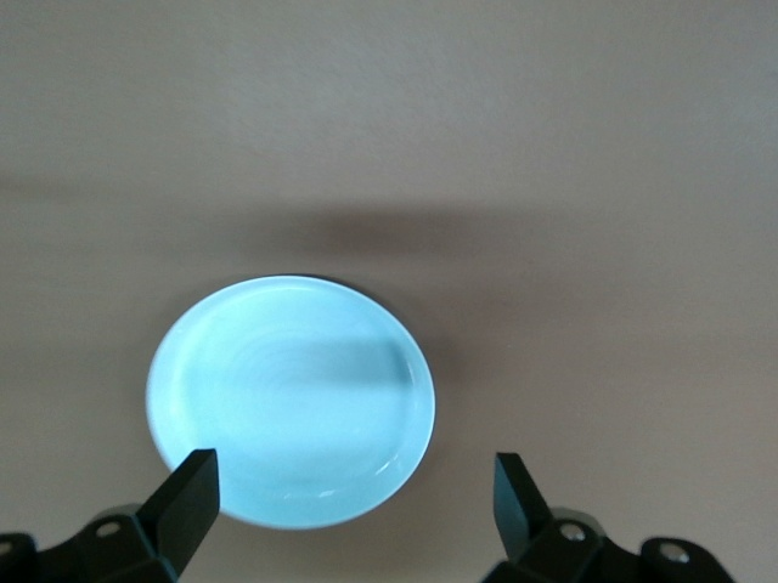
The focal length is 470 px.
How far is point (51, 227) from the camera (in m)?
0.28
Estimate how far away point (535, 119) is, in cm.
27.7
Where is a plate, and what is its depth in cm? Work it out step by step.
Location: (287, 373)
Edges: (186, 313), (398, 487)
Size in pixels = √((398 - 186)² + (487 - 313)²) = 274 px
True size ≈ 18.5 cm
Distance from the camera = focal length · true size / size in pixels = 470 · 18.5 / 274 = 31.7 cm
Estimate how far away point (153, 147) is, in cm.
27.3
